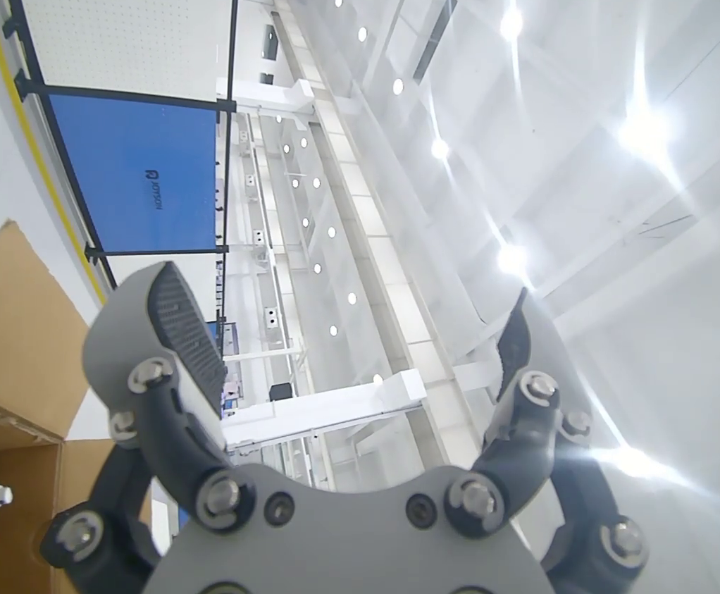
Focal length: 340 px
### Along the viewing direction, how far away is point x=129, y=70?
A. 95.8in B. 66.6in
B

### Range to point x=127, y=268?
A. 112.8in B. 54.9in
A

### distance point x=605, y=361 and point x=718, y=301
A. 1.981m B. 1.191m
B

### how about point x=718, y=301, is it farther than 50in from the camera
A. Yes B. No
A

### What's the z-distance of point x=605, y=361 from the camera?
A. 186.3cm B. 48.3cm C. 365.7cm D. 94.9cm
C

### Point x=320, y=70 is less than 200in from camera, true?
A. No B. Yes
A

